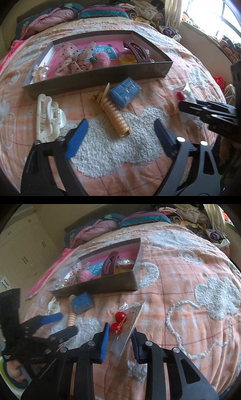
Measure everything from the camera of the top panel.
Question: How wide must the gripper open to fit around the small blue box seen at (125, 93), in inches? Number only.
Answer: 1.2

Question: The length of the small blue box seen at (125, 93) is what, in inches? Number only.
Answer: 1.8

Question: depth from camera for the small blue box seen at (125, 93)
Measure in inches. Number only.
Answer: 5.1

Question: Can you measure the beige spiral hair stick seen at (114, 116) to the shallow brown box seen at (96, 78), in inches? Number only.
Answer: 2.5

